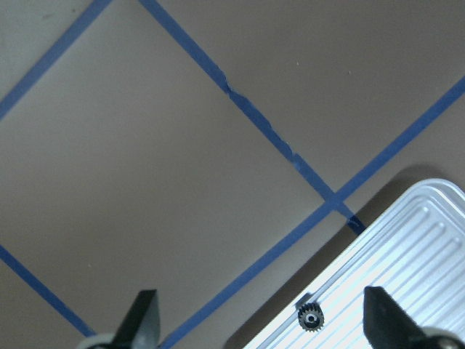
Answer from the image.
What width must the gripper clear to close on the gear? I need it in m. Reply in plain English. 0.021 m, roughly.
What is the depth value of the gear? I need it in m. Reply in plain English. It's 0.289 m away.
